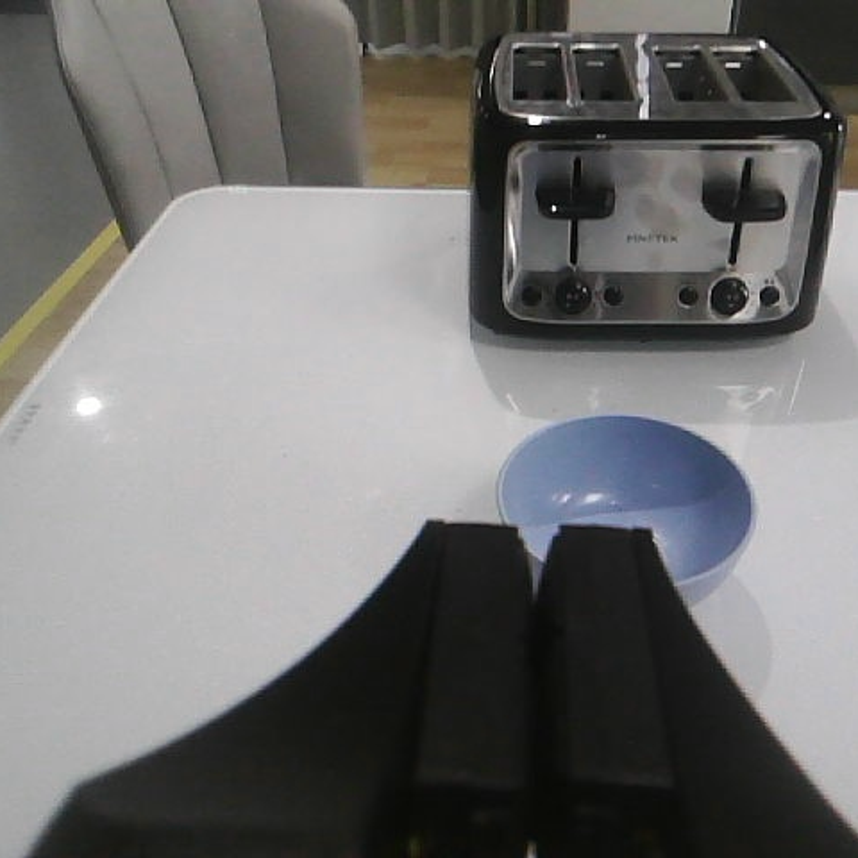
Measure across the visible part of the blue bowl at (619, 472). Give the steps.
Physical size ≈ 13.2 cm
Edges: (505, 465), (748, 531)
Size in the image = √((748 - 505)² + (531 - 465)²) = 252 px
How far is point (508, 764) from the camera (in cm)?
7.4
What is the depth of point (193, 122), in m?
1.511
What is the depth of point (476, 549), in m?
0.108
